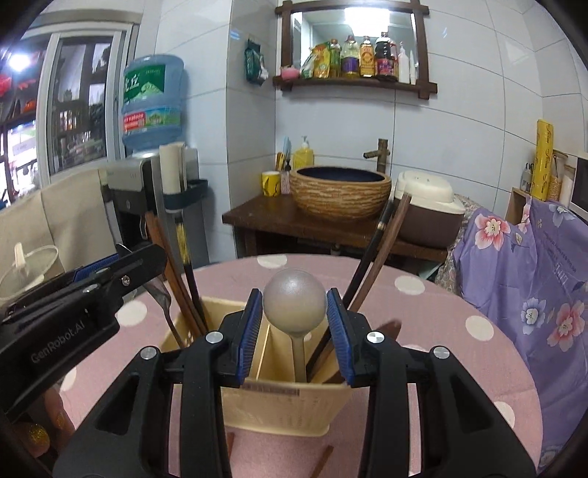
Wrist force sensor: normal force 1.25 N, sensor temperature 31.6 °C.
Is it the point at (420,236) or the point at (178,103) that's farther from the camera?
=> the point at (178,103)
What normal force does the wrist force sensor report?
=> 1.25 N
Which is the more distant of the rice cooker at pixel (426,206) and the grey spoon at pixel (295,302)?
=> the rice cooker
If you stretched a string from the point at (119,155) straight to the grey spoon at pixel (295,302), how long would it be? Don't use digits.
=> forty-four inches
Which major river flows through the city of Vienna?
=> The Danube
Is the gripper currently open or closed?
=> It is open.
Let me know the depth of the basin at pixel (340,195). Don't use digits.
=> twenty-six inches
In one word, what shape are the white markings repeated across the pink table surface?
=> Dots
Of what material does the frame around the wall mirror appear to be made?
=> The frame appears to be made of dark wood.
